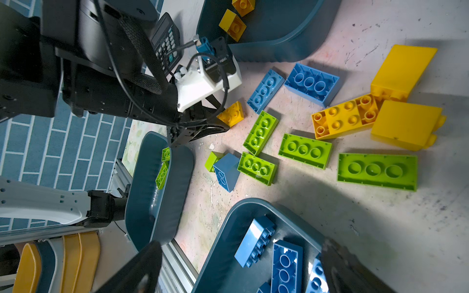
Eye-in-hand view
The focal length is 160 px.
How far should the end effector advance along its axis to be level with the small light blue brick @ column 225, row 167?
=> 17.3cm in the pointing direction.
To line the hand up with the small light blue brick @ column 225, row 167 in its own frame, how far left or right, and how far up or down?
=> Move 1.8cm left and 5.5cm down.
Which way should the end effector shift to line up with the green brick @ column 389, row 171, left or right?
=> Right, that's it.
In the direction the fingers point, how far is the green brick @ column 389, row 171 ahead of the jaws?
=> 7.6cm forward.
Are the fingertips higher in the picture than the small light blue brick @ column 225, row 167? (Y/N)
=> N.
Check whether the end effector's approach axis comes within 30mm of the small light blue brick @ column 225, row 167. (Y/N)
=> N
